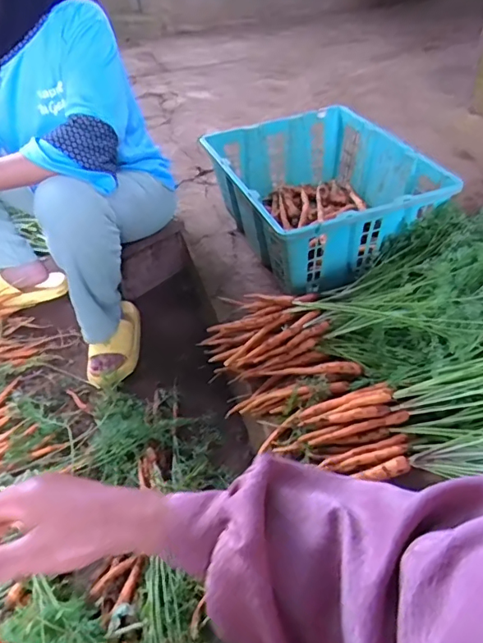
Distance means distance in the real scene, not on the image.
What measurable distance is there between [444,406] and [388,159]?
0.642 m

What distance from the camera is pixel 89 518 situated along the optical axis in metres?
0.350

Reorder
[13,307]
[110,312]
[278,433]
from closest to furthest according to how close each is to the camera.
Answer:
[278,433] → [110,312] → [13,307]

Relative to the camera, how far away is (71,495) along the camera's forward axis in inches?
14.06

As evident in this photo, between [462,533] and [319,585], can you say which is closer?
[462,533]

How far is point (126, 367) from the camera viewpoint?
1.123 m

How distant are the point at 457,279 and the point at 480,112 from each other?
1.074m

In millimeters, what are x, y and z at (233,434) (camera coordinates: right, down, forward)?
(-15, 223, 1006)

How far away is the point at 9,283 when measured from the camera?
1315 millimetres

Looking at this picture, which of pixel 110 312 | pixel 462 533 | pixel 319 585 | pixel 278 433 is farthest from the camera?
pixel 110 312

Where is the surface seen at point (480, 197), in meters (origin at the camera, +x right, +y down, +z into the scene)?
(0.687, -0.357, 1.465)

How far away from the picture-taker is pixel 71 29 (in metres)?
0.902

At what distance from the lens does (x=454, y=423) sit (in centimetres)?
79.8

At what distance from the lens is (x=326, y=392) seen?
0.843m

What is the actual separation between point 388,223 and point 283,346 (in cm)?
35.1

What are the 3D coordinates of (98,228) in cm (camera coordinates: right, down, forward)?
(-26.1, -17.1, 93.6)

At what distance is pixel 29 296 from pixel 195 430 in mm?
624

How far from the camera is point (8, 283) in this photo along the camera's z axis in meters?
1.318

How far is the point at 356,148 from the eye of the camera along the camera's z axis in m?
1.323

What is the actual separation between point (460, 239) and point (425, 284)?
0.121 metres

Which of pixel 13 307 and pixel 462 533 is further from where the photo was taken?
pixel 13 307

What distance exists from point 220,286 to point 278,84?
4.558 ft
